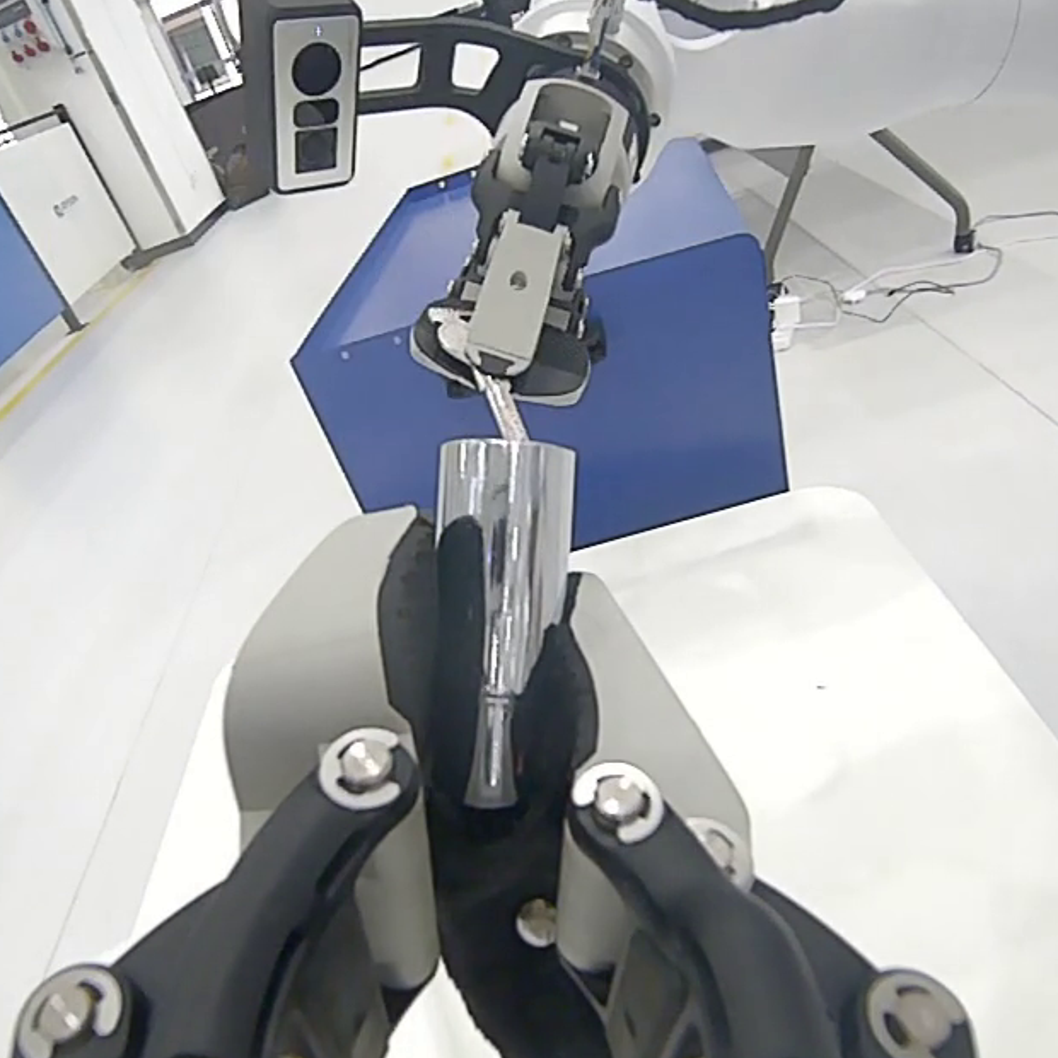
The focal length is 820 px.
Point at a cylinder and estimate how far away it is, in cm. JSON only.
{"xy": [500, 497], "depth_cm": 11.4}
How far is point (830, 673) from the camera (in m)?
0.547
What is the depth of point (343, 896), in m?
0.077
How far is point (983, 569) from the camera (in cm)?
139.5
